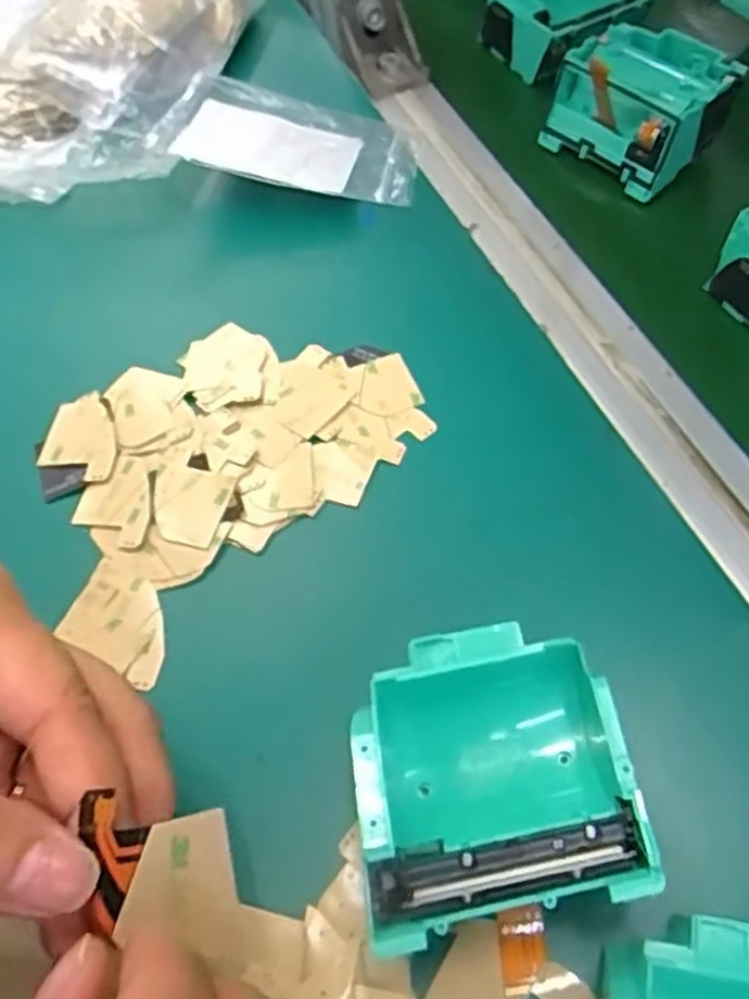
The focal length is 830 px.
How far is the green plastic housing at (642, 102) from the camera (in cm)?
42.1
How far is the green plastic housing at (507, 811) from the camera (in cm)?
23.6
